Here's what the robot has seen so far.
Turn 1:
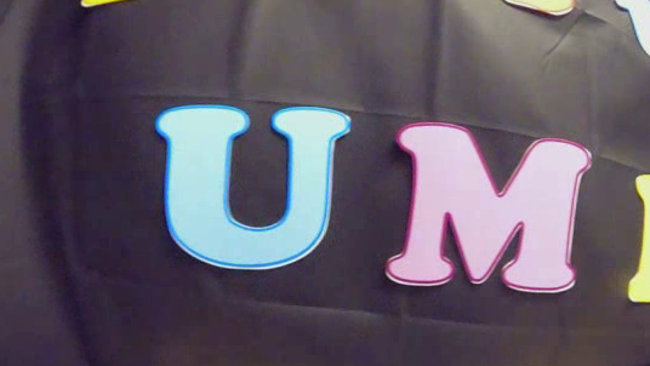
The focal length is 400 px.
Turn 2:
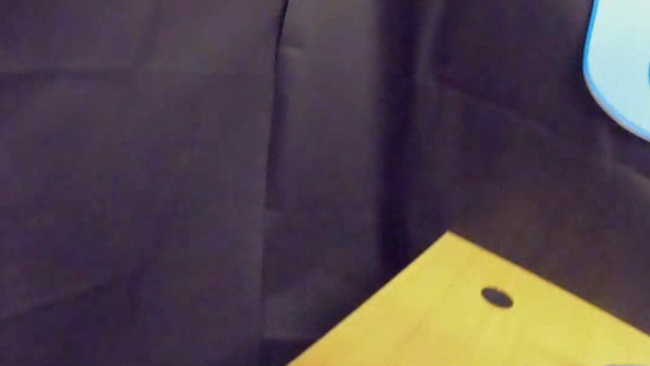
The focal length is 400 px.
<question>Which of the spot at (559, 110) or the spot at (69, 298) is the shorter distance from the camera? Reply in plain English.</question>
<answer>the spot at (69, 298)</answer>
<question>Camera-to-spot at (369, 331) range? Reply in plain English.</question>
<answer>Looks like 40.8 centimetres.</answer>
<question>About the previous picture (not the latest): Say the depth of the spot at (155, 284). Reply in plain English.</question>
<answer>Close to 65.2 centimetres.</answer>
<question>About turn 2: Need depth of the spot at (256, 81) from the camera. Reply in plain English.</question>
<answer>That's 60.3 centimetres.</answer>
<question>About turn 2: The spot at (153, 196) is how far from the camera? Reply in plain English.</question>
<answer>It's 50.9 centimetres away.</answer>
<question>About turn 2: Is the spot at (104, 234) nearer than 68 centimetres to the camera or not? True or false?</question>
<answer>True.</answer>
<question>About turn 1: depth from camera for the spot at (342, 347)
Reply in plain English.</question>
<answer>The depth is 66.4 centimetres.</answer>
